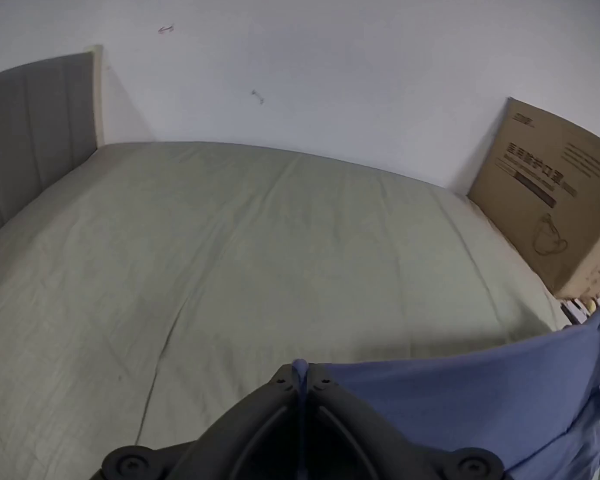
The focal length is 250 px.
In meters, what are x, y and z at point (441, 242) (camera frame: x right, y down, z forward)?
(0.323, 0.000, 0.503)

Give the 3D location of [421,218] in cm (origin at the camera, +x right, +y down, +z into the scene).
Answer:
(31.1, -6.1, 58.2)

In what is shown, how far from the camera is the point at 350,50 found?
61.9 centimetres

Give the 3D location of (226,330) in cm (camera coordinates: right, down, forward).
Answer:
(-8.1, 9.8, 24.9)

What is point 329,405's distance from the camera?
0.226 feet

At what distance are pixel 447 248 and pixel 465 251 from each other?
0.063m

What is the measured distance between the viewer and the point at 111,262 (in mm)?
287

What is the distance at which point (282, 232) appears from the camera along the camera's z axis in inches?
16.25

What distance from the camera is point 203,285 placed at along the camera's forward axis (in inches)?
11.52

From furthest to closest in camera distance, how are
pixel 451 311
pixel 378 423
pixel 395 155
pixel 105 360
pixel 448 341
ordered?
pixel 395 155 → pixel 451 311 → pixel 448 341 → pixel 105 360 → pixel 378 423

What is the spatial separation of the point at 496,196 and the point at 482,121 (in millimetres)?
307

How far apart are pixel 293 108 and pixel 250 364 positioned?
755mm

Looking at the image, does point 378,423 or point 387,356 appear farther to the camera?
point 387,356

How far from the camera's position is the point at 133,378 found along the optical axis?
17.9cm

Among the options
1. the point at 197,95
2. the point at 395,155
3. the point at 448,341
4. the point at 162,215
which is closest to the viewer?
the point at 448,341

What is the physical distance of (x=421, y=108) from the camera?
2.391 ft

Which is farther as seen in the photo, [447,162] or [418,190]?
[447,162]

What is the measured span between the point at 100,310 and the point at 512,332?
0.636 metres

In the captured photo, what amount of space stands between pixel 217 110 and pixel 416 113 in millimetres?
676

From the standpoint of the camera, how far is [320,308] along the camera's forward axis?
0.297 metres

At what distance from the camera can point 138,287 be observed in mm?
266

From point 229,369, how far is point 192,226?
9.90 inches

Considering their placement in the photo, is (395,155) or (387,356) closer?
(387,356)
